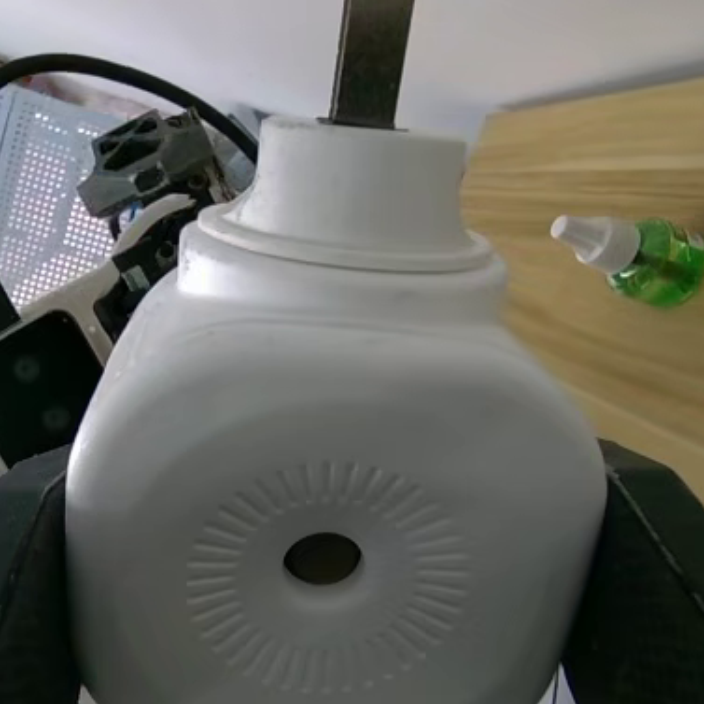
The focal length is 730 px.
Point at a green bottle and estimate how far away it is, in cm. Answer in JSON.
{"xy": [650, 260], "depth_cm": 37.9}
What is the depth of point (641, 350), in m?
0.405
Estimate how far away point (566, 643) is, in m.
0.084
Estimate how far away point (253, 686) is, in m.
0.082
